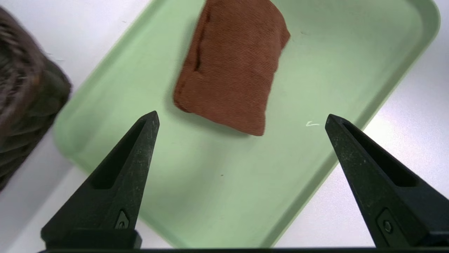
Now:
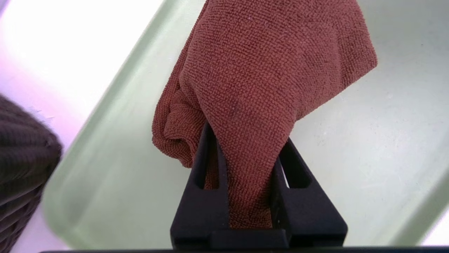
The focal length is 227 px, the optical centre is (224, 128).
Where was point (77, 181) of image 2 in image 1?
[85, 116]
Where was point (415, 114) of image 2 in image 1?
[344, 79]
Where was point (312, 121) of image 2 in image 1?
[278, 79]
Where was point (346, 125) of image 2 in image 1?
[300, 84]
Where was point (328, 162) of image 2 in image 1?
[287, 109]
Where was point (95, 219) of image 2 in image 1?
[99, 147]
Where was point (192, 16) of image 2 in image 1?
out of view
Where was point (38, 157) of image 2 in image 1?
[59, 86]
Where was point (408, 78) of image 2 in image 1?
[342, 55]
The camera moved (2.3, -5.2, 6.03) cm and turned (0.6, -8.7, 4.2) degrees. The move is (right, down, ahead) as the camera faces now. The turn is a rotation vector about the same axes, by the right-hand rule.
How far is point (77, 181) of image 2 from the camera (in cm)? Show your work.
In image 1: (85, 116)
Lens distortion: small
Corrected for the turn = (85, 116) rotated by (-0.6, 8.7, -4.2) degrees = (128, 127)
Disparity in y = 127 - 181 = -54 px
Pixels from centre = 127 - 128 = -1 px
Depth = (focal length * move down - pixels from centre * move ahead) / disparity = (227 * (-5.2) - (-1) * 6.03) / (-54) = (-1180.4 - (-6.03)) / (-54) = -1174.37 / (-54) = 21.7 cm
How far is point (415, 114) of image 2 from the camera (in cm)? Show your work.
In image 1: (344, 79)
Lens distortion: small
Corrected for the turn = (344, 79) rotated by (-0.6, 8.7, -4.2) degrees = (388, 66)
Disparity in y = 66 - 114 = -48 px
Pixels from centre = 66 - 128 = -62 px
Depth = (focal length * move down - pixels from centre * move ahead) / disparity = (227 * (-5.2) - (-62) * 6.03) / (-48) = (-1180.4 - (-373.86)) / (-48) = -806.54 / (-48) = 16.8 cm
